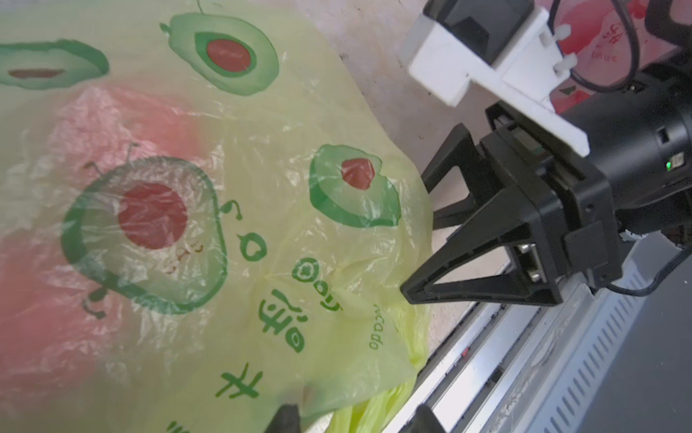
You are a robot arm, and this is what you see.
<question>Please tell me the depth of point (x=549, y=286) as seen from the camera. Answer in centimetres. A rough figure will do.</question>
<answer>17</answer>
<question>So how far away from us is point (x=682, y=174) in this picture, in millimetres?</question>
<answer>165</answer>
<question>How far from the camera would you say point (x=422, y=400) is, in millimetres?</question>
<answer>245</answer>
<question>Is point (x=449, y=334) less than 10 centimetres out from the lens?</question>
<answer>no</answer>
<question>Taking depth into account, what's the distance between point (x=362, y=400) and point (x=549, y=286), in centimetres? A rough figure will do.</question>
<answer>11</answer>
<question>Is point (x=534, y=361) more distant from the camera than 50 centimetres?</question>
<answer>no</answer>
